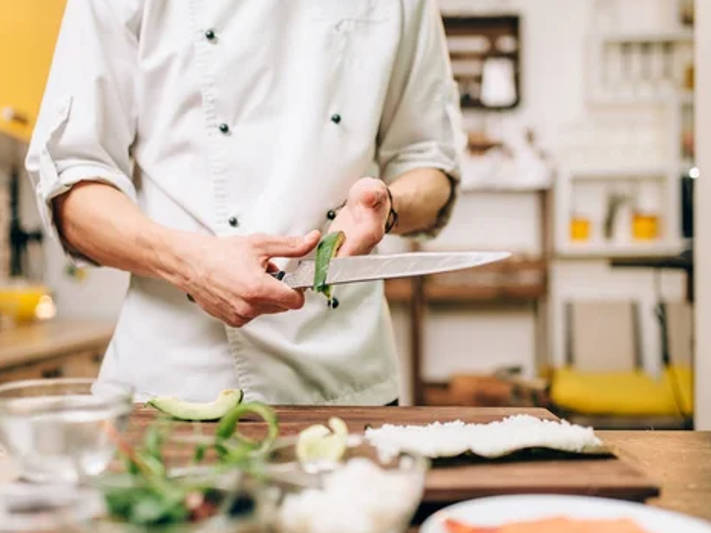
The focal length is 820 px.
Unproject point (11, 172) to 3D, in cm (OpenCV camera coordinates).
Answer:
(-146, -40, 341)

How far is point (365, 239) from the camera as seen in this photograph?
1020mm

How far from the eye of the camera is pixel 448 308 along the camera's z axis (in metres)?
4.57

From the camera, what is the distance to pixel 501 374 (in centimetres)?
385

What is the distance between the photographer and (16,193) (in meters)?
3.40

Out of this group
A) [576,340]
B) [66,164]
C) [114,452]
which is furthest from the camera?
[576,340]

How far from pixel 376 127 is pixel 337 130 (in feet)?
0.27

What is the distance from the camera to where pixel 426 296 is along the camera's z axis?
425cm

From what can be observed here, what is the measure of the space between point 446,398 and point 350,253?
3.43m

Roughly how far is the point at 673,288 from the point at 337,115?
13.0ft

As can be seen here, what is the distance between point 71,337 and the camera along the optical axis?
2513mm

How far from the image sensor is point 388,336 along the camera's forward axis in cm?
123

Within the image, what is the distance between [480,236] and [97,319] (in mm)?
2131

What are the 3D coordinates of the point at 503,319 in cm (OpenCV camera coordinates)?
(82, 29, 458)

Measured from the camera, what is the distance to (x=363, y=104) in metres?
1.19

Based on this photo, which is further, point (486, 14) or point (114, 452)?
point (486, 14)

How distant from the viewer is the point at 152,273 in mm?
1049

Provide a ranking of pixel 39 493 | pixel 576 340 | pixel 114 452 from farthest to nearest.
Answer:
1. pixel 576 340
2. pixel 114 452
3. pixel 39 493

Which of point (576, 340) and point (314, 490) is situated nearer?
point (314, 490)

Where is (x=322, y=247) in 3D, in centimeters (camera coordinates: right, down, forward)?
(-4, -2, 89)

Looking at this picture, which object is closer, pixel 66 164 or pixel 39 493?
pixel 39 493

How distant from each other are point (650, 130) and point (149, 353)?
4.04 meters

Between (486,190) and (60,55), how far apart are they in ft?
11.6
